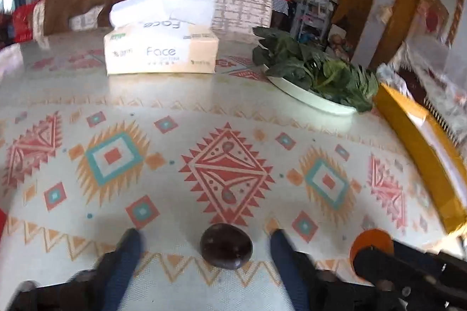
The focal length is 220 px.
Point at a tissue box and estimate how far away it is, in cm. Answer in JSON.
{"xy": [162, 46], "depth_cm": 21.7}
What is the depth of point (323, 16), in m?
2.466
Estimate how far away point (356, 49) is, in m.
2.069
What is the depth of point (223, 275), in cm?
11.6
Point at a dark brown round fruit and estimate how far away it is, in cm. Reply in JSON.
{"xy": [225, 246], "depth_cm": 10.5}
